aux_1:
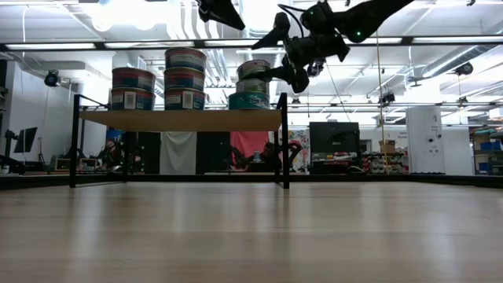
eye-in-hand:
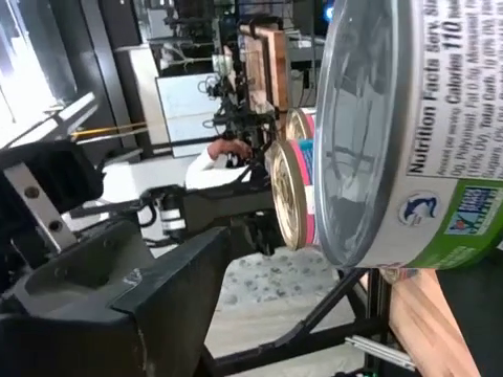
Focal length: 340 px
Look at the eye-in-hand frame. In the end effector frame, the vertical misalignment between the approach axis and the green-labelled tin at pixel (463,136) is 42 millimetres up.
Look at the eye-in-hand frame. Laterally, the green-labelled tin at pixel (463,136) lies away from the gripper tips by 20 millimetres to the right.
